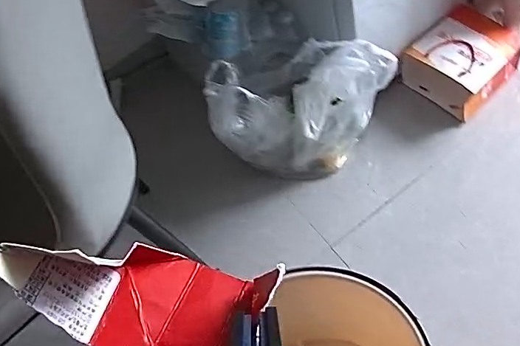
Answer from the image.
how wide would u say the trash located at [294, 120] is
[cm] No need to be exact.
33 cm.

